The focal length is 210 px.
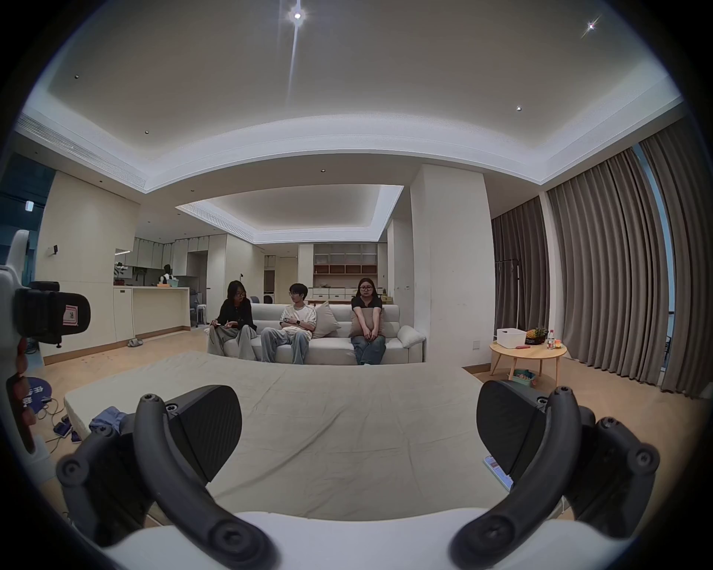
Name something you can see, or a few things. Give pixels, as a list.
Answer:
- crumpled blue garment (106, 417)

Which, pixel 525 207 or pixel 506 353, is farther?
pixel 525 207

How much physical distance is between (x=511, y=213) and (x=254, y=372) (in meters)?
4.358

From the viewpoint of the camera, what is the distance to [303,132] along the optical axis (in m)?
1.865

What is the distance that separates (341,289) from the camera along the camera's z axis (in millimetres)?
6115

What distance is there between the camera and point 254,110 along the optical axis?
1460mm

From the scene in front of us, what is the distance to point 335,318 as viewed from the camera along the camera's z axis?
106.26 inches

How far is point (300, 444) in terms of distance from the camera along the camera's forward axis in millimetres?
520

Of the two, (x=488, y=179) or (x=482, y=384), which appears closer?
(x=482, y=384)

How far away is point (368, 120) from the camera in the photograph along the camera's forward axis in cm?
176.6

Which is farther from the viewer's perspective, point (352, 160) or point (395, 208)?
point (395, 208)

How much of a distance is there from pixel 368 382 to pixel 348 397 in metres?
0.197

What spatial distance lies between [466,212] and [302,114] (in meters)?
2.028

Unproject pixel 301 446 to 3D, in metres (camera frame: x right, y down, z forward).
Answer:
(-0.168, 0.494, 0.511)

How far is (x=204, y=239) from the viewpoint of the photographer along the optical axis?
4668 millimetres

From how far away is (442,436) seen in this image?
54.1cm

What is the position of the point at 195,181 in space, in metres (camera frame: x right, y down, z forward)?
(-2.116, -1.364, 2.027)

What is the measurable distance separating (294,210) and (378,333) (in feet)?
11.392
